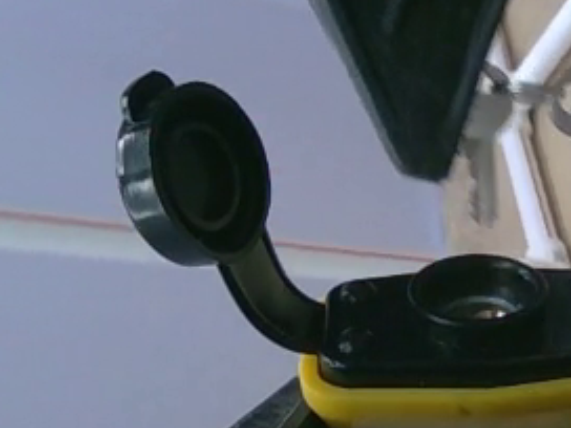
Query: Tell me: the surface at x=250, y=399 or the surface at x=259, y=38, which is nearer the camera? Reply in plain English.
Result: Out of the surface at x=250, y=399 and the surface at x=259, y=38, closest to the camera is the surface at x=250, y=399.
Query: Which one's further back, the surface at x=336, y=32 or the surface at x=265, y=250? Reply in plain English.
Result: Ranking the surface at x=336, y=32 and the surface at x=265, y=250 by depth, the farther comes out as the surface at x=336, y=32.
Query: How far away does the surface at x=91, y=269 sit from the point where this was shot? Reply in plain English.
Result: The camera sees the surface at x=91, y=269 at a depth of 34 inches.
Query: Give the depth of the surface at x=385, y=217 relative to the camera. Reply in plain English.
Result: By my estimate, the surface at x=385, y=217 is 38 inches from the camera.
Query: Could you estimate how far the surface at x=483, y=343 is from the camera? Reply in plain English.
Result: Seen from the camera, the surface at x=483, y=343 lies at a depth of 5 inches.
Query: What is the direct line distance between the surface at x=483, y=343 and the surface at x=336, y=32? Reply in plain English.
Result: Measured point to point, the surface at x=483, y=343 and the surface at x=336, y=32 are 4 inches apart.
